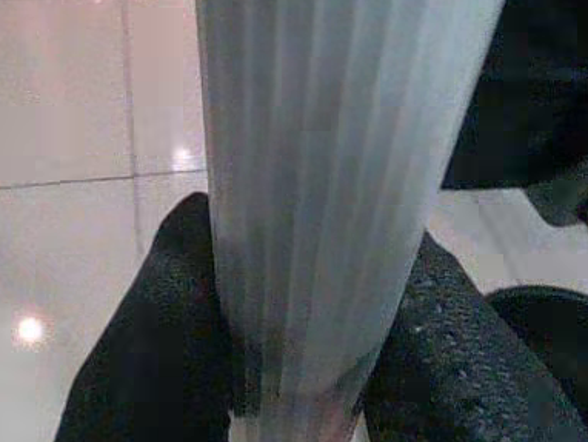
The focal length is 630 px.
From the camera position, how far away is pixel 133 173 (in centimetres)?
102.6

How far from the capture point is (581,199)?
102.6 centimetres

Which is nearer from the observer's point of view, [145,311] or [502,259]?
[145,311]

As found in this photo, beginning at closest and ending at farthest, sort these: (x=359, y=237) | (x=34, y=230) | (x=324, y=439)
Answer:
(x=359, y=237) → (x=324, y=439) → (x=34, y=230)

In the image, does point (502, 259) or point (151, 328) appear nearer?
point (151, 328)

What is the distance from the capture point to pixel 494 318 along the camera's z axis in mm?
70

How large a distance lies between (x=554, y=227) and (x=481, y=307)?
3.561 feet

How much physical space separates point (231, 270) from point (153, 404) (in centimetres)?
1.5

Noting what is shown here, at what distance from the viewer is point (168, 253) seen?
0.075 m

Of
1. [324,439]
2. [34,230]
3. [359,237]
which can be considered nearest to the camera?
[359,237]

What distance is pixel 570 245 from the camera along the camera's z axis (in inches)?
41.60

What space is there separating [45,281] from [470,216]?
682mm

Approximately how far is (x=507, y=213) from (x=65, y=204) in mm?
727

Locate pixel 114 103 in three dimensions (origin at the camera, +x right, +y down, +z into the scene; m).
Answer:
(-0.329, -0.215, 1.119)

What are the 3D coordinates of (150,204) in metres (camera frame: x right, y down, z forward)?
(-0.232, -0.027, 0.994)

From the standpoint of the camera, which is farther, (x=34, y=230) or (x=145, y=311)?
(x=34, y=230)

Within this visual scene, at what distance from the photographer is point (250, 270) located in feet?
0.201

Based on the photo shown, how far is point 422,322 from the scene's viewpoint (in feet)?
0.226

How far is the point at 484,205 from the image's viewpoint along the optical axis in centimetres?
108.8

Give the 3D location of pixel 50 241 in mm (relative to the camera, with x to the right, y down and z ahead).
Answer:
(-372, 31, 933)

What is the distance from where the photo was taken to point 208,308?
7.0 cm

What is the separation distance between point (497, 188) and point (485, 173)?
0.176 feet
